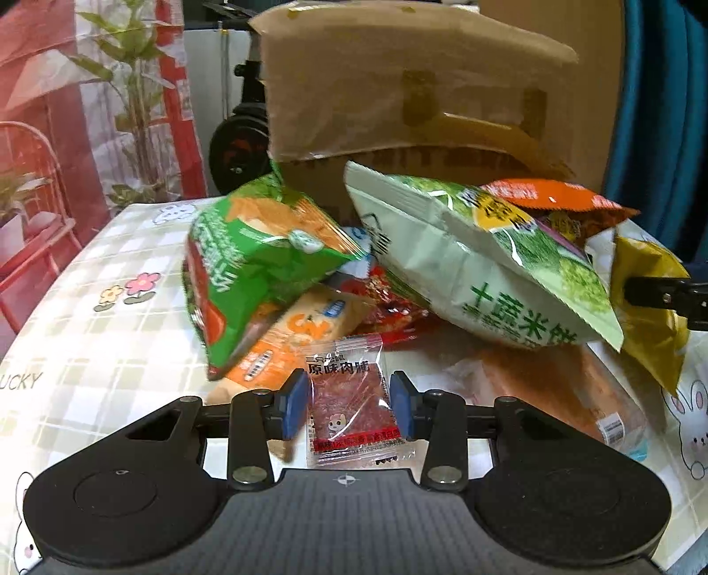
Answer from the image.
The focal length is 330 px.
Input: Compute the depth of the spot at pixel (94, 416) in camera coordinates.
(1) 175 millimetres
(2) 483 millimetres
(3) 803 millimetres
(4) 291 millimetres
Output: (1) 175 millimetres
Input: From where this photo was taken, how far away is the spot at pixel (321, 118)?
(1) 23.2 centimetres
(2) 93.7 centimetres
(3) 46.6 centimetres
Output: (1) 23.2 centimetres
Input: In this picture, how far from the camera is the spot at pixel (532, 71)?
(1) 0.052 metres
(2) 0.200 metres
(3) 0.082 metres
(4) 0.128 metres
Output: (2) 0.200 metres
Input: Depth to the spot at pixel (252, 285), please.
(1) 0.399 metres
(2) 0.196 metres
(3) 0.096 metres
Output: (2) 0.196 metres
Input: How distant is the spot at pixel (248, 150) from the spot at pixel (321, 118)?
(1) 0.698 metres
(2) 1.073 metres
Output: (2) 1.073 metres
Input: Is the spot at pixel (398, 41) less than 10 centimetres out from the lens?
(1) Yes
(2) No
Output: (2) No
